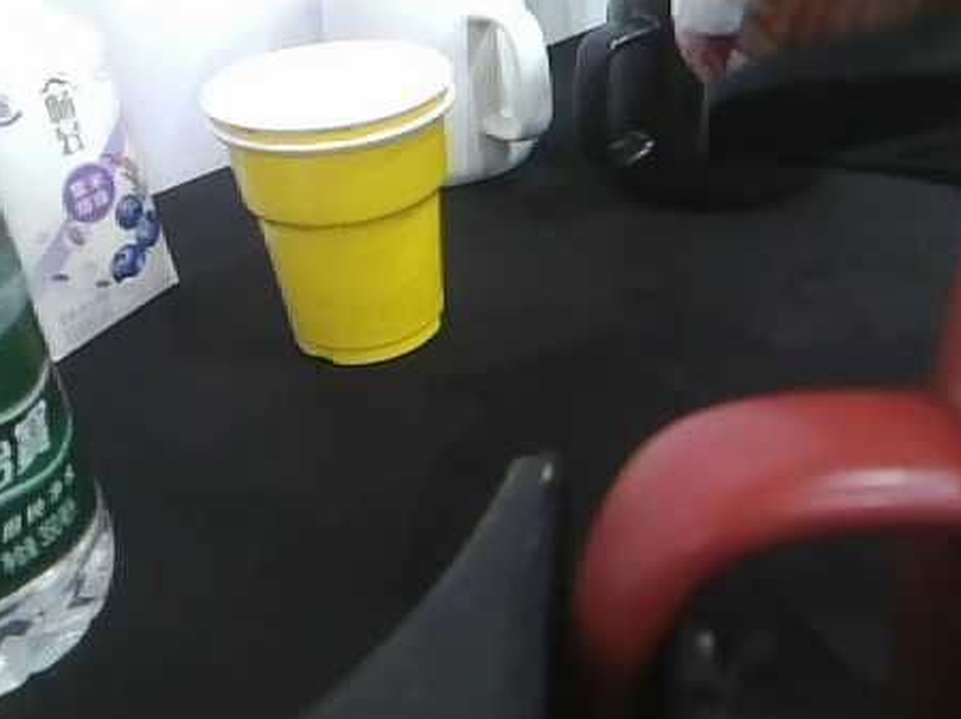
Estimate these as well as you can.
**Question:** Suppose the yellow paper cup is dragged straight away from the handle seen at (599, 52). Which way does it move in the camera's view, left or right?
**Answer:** left

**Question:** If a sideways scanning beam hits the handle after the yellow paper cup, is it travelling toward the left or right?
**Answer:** right

